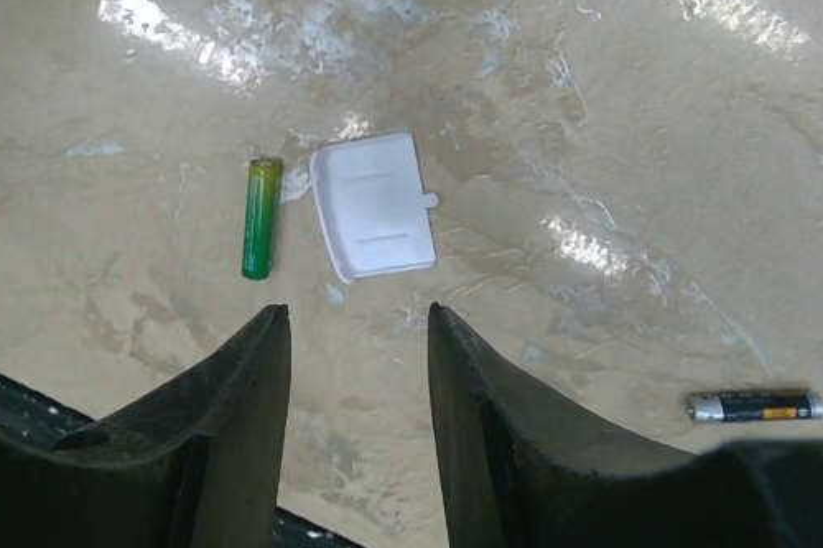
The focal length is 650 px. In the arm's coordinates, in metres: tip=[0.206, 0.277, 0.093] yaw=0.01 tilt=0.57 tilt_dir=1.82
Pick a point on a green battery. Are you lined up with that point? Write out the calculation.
Green battery: at (264, 170)
Spot straight below the gripper: (395, 220)
Offset right in the picture ≈ -0.044 m
Offset up in the picture ≈ 0.017 m
Picture right, in the arm's axes = (cos(yaw), sin(yaw)) = (cos(0.01), sin(0.01)) = (1.000, 0.010)
Picture up, in the arm's axes = (-sin(yaw), cos(yaw)) = (-0.010, 1.000)
Move = offset right · picture right + offset up · picture up = -0.044 · (1.000, 0.010) + 0.017 · (-0.010, 1.000) = (-0.044, 0.017) m
Goal = tip + move = (0.206, 0.277) + (-0.044, 0.017) = (0.162, 0.294) m
Distance to move = √((-0.044)² + 0.017²) = 0.047 m
Lined up (within 0.02 m)? 0.047 ≥ 0.02, so no
